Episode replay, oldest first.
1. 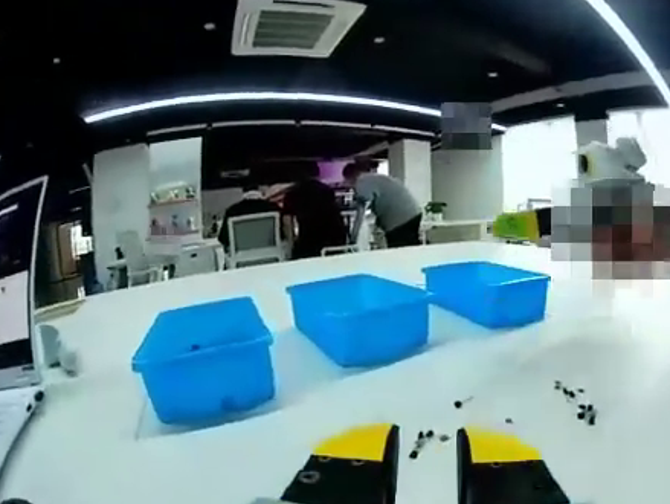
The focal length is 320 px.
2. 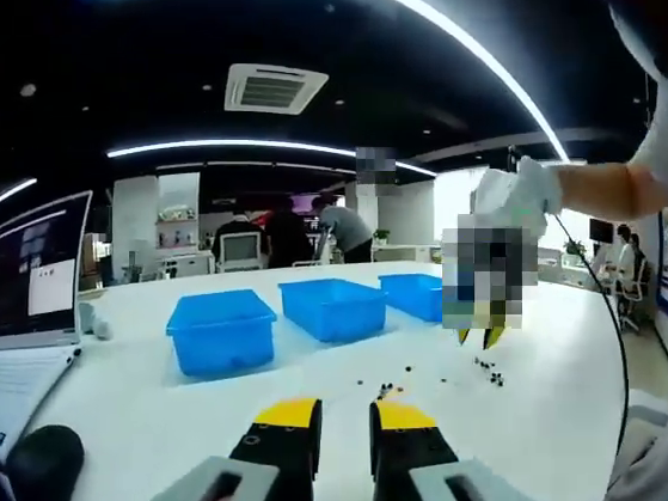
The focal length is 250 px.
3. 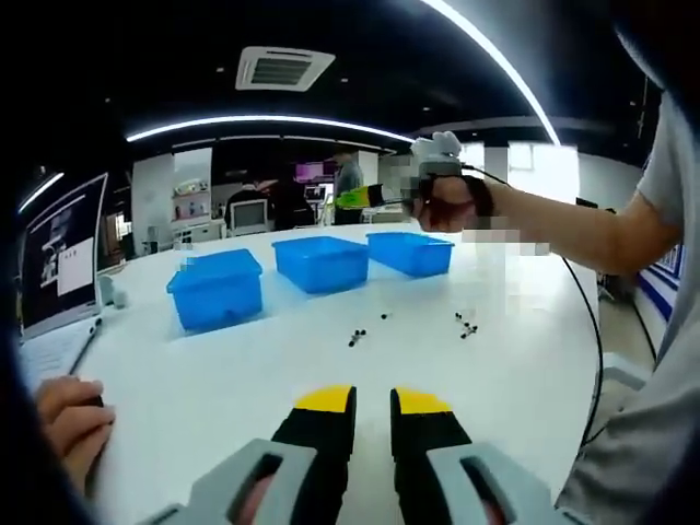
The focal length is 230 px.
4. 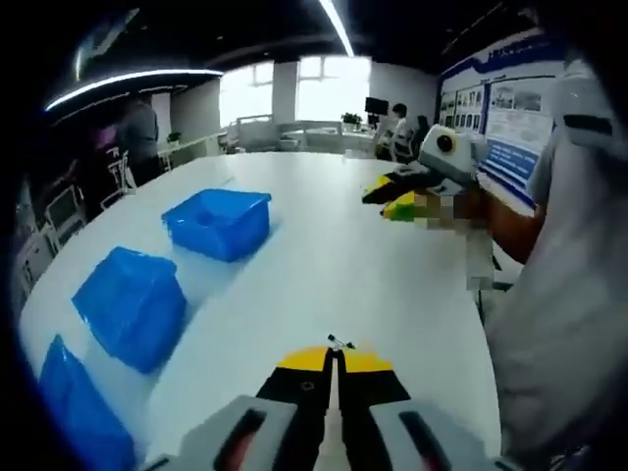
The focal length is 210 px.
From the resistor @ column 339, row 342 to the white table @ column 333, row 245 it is 0.15 m.
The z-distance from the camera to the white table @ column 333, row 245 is 0.30 m.
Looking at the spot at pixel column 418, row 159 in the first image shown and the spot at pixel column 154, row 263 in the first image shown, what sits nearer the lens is the spot at pixel column 154, row 263 in the first image shown.
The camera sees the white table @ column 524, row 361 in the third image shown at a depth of 0.17 m.
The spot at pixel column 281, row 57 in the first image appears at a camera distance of 2.79 m.
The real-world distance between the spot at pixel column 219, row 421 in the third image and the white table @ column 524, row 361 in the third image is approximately 0.25 m.
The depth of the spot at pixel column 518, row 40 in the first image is 2.23 m.
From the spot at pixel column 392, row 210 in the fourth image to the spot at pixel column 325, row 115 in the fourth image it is 4.49 m.
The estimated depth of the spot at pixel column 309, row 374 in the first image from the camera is 0.28 m.
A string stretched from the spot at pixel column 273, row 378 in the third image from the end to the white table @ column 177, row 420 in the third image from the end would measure 0.11 m.
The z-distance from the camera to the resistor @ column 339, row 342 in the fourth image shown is 0.18 m.
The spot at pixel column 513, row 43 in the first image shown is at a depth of 2.31 m.
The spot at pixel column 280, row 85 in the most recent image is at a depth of 3.29 m.
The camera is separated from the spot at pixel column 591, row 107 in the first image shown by 3.21 m.
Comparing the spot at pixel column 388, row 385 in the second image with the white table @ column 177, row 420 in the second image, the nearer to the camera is the white table @ column 177, row 420 in the second image.
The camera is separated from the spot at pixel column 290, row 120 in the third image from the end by 3.11 m.
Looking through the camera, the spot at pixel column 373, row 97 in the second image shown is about 2.59 m away.
